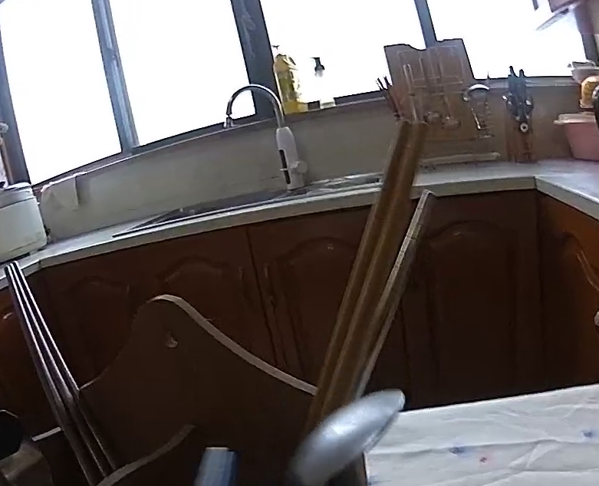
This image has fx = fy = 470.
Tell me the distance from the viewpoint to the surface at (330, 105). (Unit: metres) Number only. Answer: 1.60
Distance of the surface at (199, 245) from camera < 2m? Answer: yes
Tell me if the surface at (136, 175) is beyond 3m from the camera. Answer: no
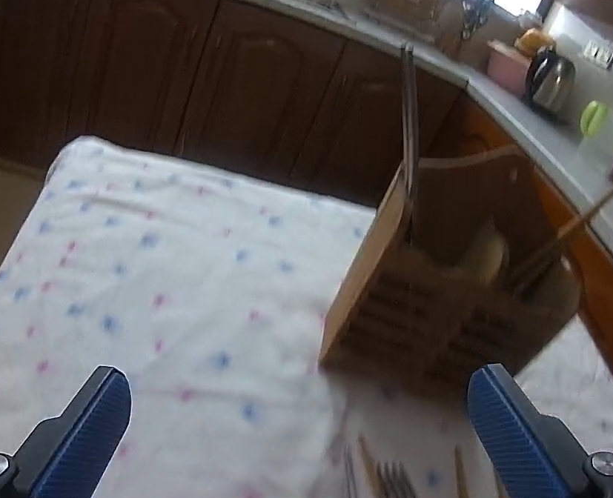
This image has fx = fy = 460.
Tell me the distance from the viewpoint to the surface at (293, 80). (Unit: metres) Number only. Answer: 1.17
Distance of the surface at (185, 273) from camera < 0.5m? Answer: yes
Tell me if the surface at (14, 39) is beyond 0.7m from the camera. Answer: yes
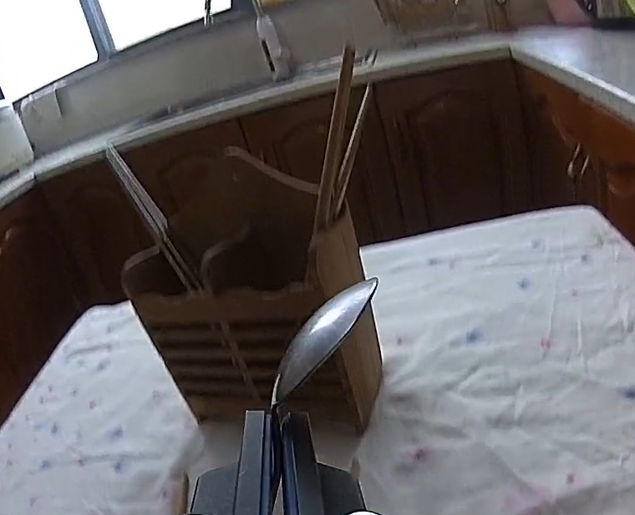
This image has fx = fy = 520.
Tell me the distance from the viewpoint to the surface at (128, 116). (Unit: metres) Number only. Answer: 1.88
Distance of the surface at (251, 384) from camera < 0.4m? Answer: yes
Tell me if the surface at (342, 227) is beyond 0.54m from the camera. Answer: no
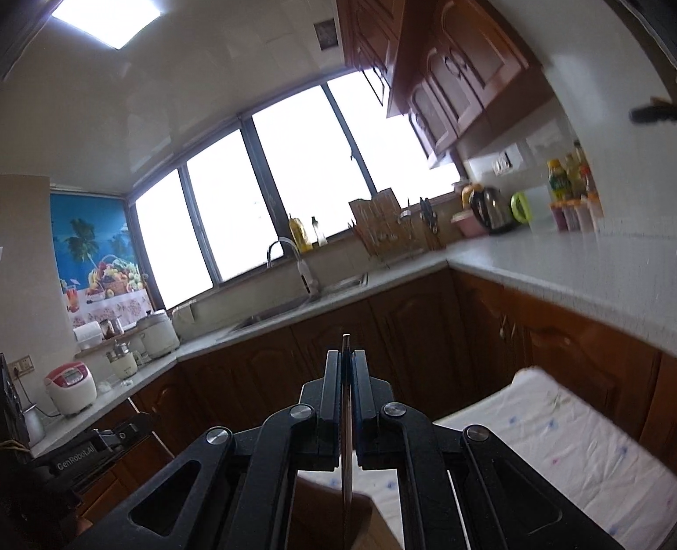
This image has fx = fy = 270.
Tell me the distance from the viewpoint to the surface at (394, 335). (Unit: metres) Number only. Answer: 1.08
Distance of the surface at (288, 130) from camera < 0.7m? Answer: no
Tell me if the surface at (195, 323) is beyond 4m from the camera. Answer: no
